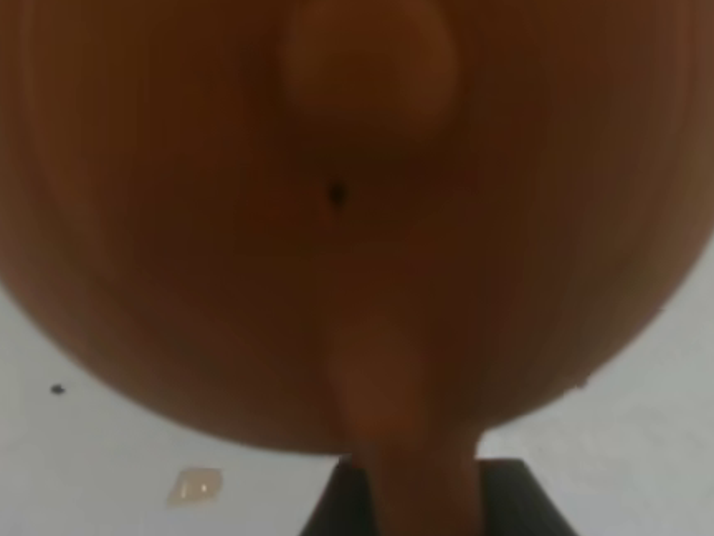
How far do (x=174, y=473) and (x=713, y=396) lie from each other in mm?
105

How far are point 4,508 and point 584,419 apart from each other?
4.62 inches

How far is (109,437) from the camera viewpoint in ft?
0.65

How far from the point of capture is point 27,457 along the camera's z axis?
0.666ft

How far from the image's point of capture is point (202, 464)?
201mm

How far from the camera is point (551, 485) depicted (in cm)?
20.0

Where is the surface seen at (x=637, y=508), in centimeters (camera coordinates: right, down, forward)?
(5.6, 4.8, 20.2)

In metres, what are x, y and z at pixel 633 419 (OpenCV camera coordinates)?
(0.053, 0.029, 0.190)

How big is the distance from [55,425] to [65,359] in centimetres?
1.6

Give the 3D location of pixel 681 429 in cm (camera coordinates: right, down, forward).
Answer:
(6.2, 3.1, 19.1)

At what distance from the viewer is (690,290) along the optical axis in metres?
0.17

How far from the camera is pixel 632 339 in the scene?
0.588 ft

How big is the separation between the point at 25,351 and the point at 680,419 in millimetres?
123

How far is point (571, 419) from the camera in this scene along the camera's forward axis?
0.627 feet

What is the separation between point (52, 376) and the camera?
19.2cm

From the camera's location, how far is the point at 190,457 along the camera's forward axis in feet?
0.66
